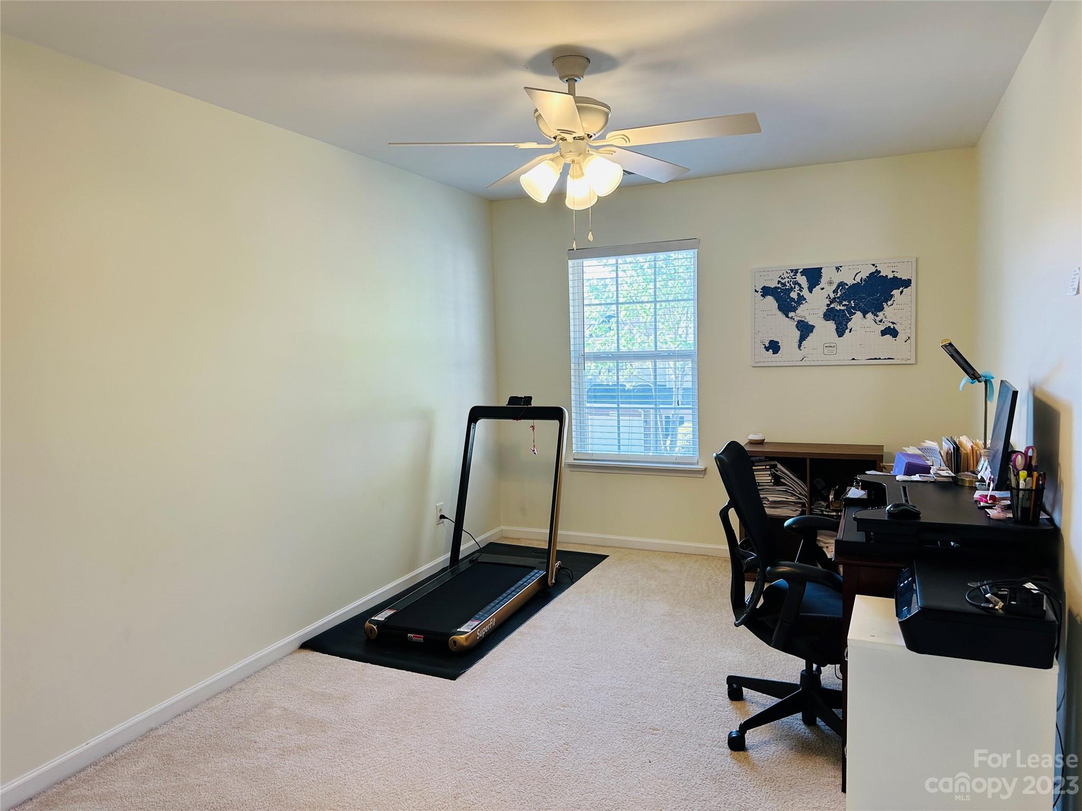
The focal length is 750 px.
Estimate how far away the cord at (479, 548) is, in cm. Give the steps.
Opposite edges: (437, 514), (481, 551)
Physical size ≈ 36.2 cm
Size in pixels = √((481 - 437)² + (551 - 514)²) = 57 px
Distance from the camera = focal length · physical size / size in pixels = 750 · 36.2 / 57 = 476.3 cm
